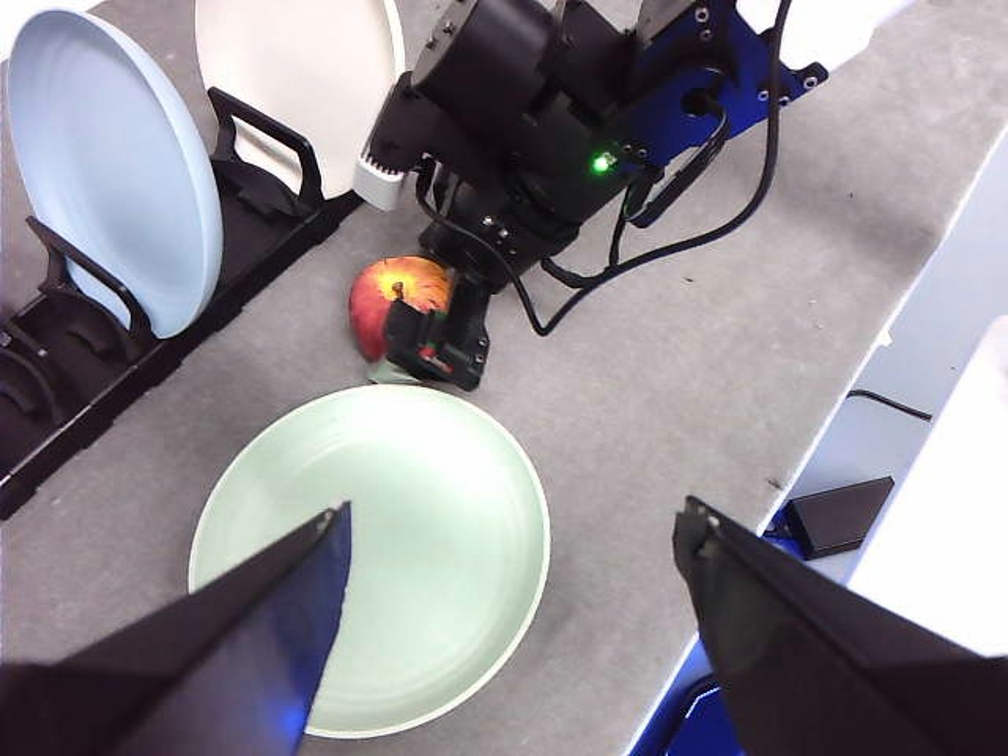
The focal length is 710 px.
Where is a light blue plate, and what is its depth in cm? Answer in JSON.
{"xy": [117, 174], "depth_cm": 46.5}
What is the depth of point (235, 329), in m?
0.512
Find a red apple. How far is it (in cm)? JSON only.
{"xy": [389, 295], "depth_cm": 44.6}
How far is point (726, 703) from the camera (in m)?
0.112
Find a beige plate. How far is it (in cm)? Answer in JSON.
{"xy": [293, 73], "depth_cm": 53.0}
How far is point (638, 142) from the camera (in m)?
0.324
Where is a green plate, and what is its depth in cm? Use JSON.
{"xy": [377, 581], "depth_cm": 41.1}
